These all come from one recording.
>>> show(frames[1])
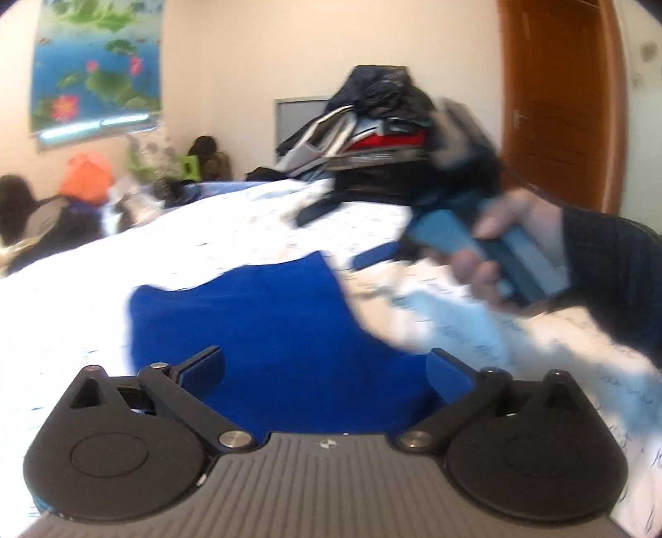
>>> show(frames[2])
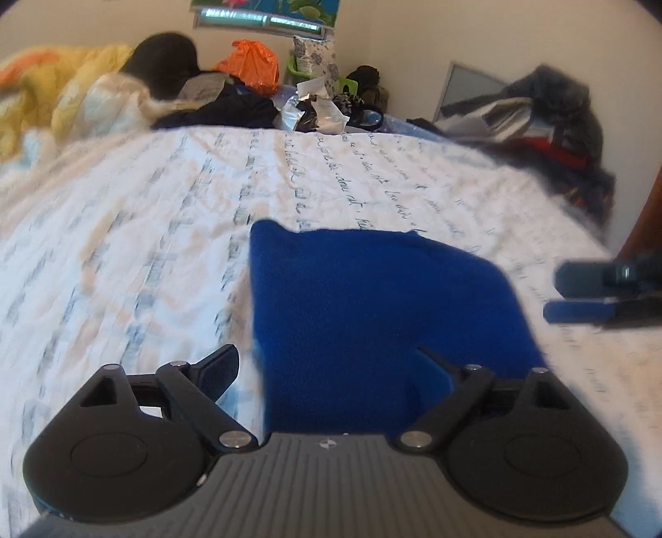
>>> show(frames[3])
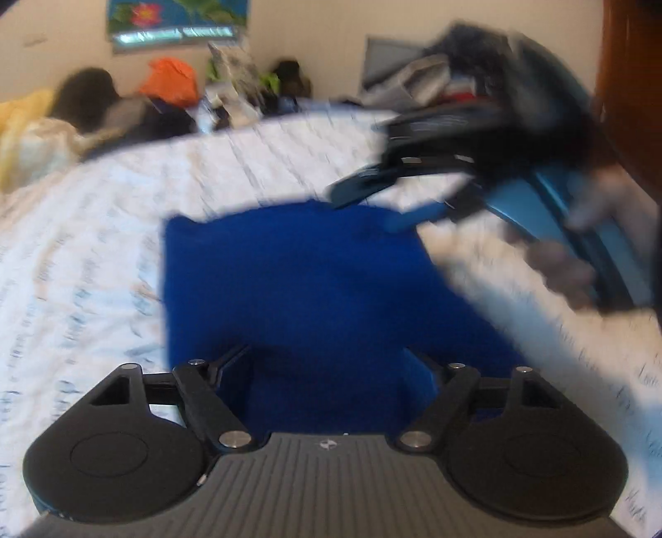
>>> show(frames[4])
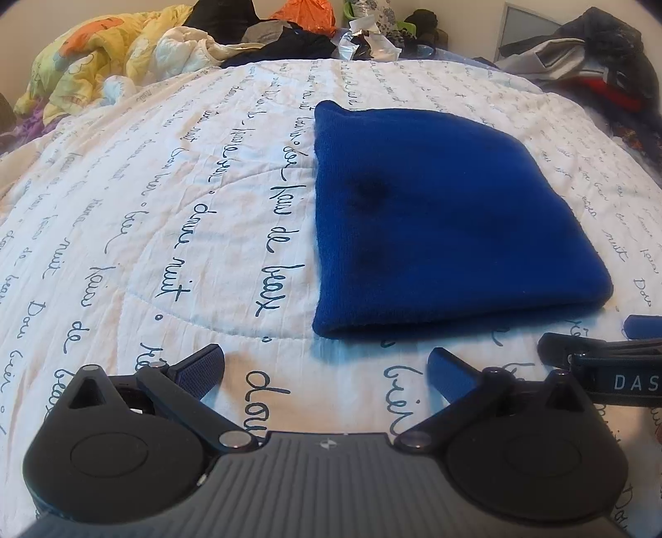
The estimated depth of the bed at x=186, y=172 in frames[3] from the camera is 0.43 m.
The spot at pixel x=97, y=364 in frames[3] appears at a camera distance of 0.17 m.
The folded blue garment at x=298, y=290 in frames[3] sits 0.20 m from the camera.
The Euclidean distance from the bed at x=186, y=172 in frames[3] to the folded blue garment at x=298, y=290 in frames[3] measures 0.34 m.
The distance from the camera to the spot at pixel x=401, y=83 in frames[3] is 1.36 m.
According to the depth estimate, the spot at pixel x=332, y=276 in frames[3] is 0.21 m from the camera.
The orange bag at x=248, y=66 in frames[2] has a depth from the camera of 1.14 m.
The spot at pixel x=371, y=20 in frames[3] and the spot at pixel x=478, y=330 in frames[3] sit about 2.60 m from each other.
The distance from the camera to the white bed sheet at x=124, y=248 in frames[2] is 0.24 m.
